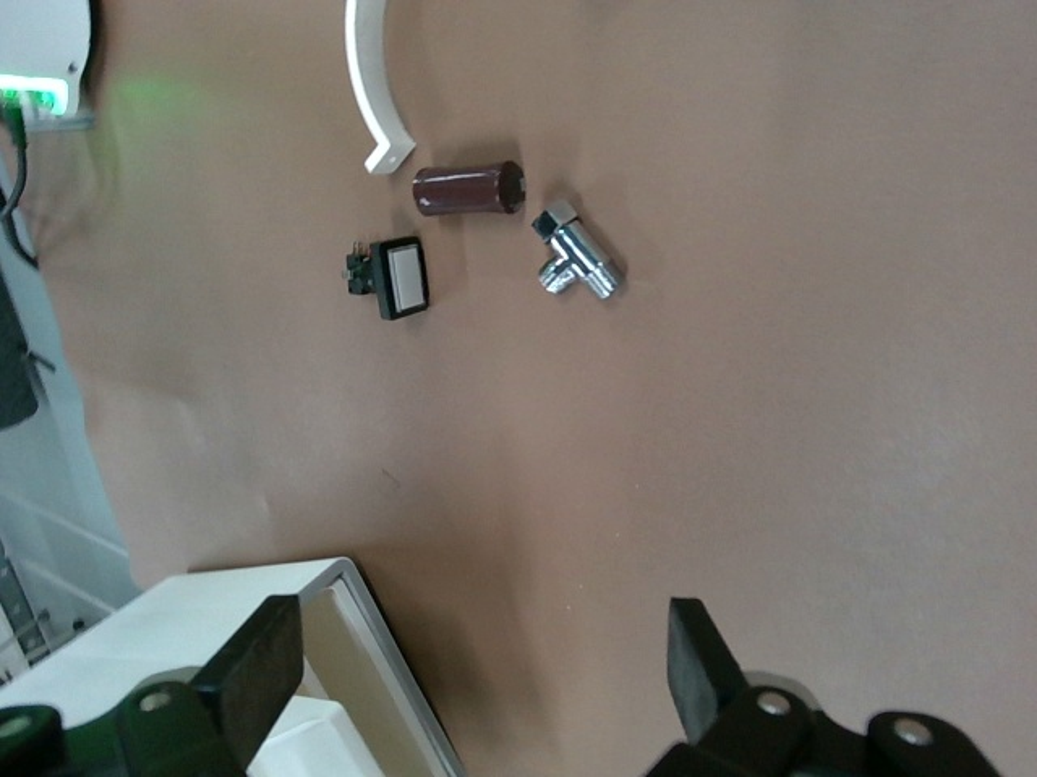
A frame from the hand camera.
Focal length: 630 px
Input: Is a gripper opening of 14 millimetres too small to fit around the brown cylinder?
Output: yep
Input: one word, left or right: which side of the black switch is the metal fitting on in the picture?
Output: right
